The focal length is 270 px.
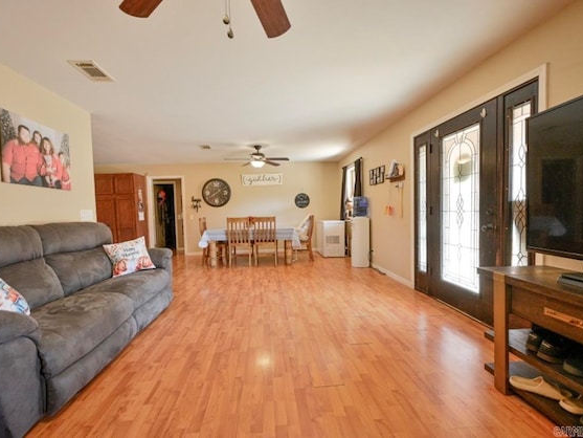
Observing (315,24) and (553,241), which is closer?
(553,241)

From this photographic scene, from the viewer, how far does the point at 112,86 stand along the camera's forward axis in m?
2.55

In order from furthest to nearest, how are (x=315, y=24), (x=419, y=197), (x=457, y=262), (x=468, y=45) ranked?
(x=419, y=197)
(x=457, y=262)
(x=468, y=45)
(x=315, y=24)

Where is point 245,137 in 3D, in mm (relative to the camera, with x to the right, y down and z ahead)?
(-799, -1382, 4512)

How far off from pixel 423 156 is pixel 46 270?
4.00 meters

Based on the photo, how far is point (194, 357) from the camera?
197 cm

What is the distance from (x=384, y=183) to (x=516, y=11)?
8.97 feet

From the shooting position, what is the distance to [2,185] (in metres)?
2.12

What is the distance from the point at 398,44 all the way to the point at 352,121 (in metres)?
1.75

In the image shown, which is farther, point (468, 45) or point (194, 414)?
point (468, 45)

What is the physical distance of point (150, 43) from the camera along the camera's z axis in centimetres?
192

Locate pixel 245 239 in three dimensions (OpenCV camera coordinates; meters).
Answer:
(-0.92, 0.40, 5.20)

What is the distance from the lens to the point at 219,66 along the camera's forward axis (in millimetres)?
2291

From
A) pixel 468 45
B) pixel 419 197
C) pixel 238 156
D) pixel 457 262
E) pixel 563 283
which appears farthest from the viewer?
pixel 238 156

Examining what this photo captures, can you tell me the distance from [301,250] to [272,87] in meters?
4.73

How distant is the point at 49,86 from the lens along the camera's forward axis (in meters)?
2.50

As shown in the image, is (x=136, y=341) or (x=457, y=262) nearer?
(x=136, y=341)

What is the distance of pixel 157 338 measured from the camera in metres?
2.25

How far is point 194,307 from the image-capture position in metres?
3.00

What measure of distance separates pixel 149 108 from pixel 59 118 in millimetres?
905

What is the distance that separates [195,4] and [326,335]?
257cm

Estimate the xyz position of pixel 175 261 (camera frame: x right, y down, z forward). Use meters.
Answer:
(-2.64, 0.96, 5.89)

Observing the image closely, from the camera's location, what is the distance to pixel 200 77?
8.04 feet
